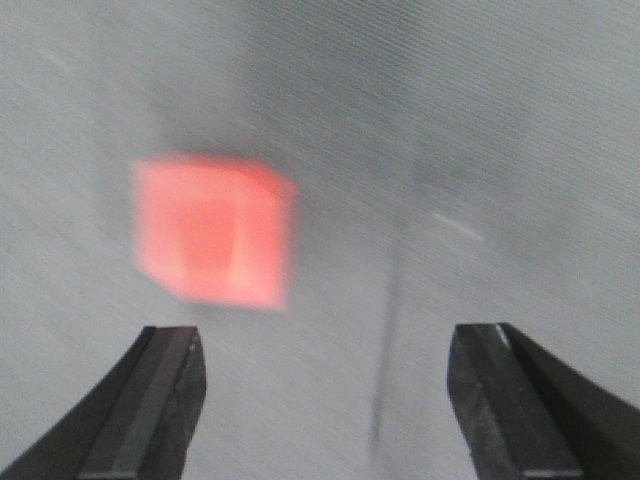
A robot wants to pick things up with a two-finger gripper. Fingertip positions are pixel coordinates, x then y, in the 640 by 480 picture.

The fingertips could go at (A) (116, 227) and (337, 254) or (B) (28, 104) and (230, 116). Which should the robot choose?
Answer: A

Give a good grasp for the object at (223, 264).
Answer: [[131, 200], [325, 227]]

